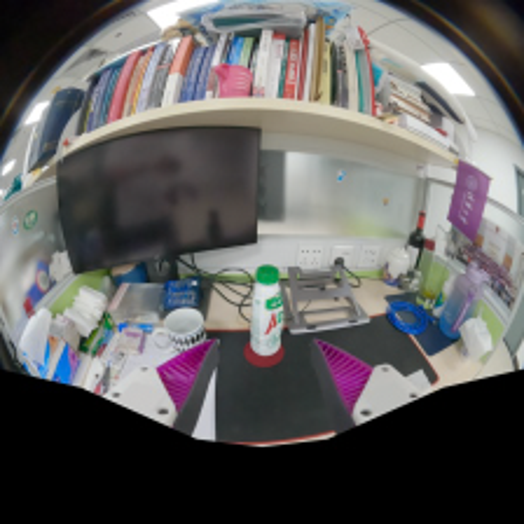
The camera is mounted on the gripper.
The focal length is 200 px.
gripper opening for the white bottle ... 5 cm
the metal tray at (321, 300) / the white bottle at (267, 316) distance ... 28 cm
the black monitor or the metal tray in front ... the black monitor
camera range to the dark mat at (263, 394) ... 32 cm
